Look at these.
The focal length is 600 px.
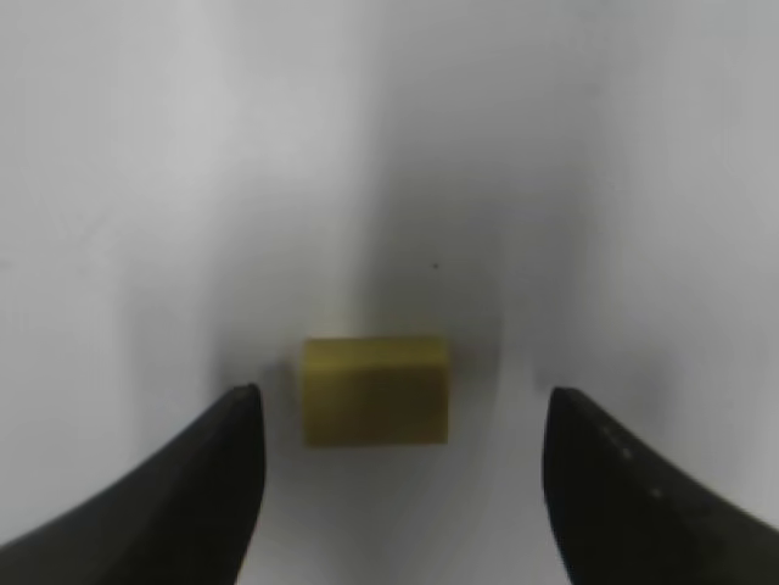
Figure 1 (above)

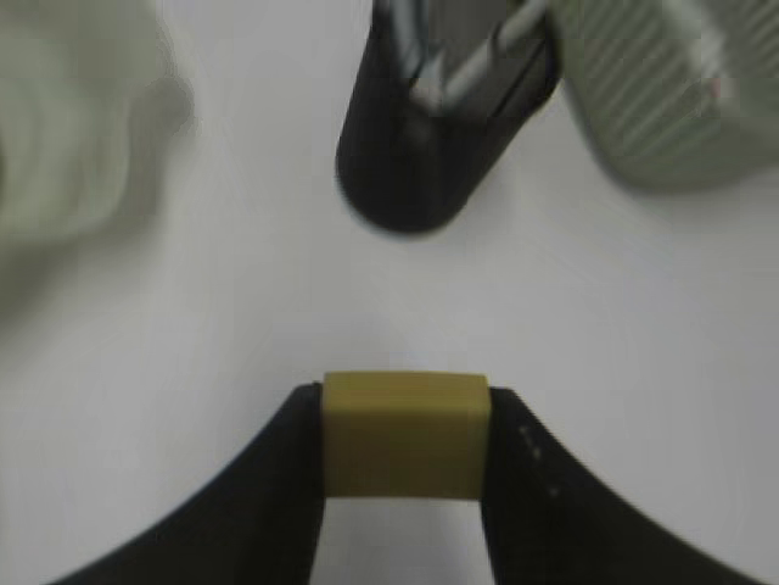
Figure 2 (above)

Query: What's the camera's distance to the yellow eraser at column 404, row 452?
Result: Roughly 0.107 metres.
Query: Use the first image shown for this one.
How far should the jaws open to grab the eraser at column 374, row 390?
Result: 0.031 metres
